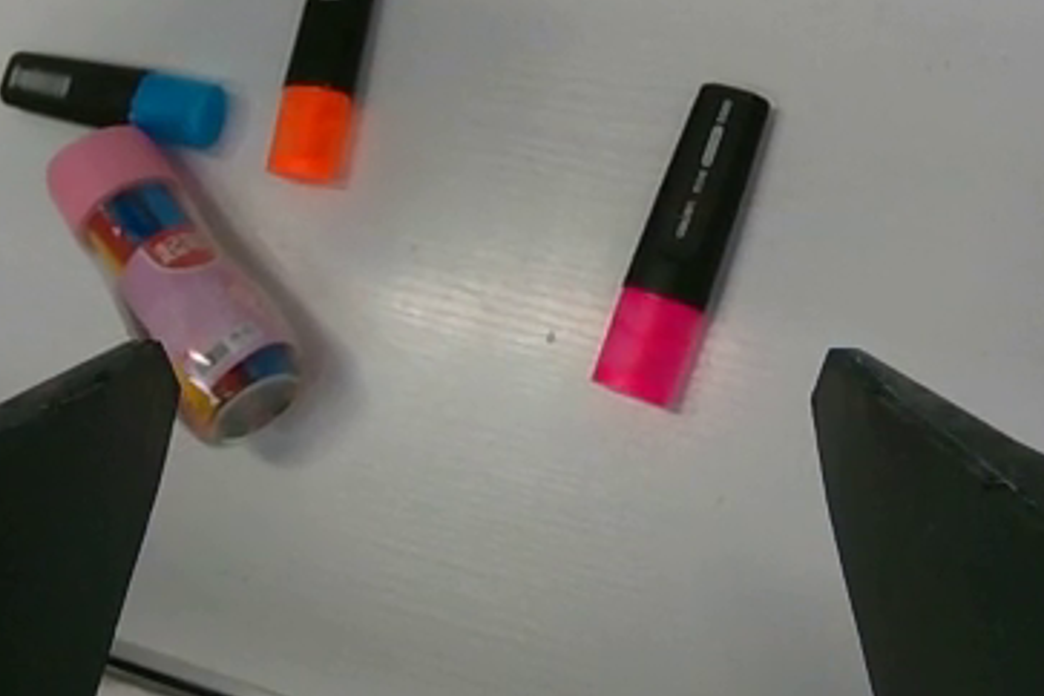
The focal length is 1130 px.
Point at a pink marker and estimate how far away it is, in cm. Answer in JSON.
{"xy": [683, 243], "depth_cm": 35.5}
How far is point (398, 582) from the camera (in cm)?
37.4
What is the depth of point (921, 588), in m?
0.108
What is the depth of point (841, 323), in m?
0.349
